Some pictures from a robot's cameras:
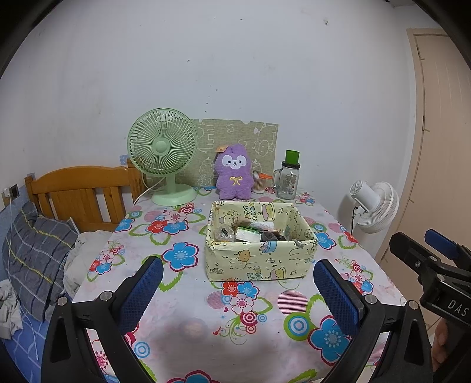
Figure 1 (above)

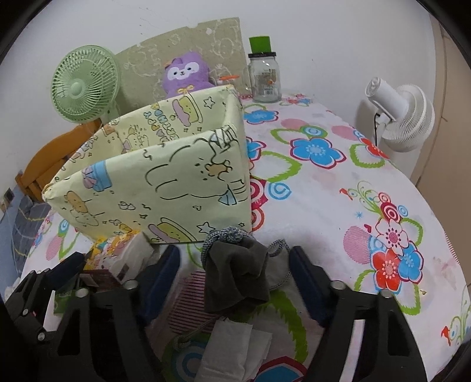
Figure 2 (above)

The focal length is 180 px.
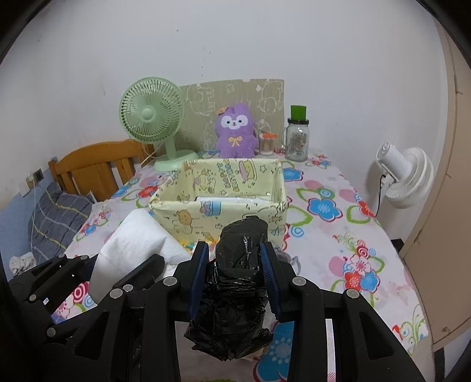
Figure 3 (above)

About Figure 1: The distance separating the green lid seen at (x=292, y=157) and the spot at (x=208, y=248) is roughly 0.494 m.
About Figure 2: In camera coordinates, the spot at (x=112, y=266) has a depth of 0.098 m.
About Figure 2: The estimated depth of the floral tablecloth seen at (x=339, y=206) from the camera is 0.159 m.
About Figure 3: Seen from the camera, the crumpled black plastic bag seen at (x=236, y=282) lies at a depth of 0.101 m.
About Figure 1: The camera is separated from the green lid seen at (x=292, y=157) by 0.628 m.
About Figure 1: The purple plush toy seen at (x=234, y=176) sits 0.642 m from the camera.
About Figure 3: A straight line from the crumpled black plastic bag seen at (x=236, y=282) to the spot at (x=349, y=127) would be 0.782 m long.
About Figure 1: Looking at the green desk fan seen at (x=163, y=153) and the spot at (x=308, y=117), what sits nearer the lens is the green desk fan seen at (x=163, y=153).
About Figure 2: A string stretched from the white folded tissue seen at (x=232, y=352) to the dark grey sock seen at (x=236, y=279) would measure 0.050 m.
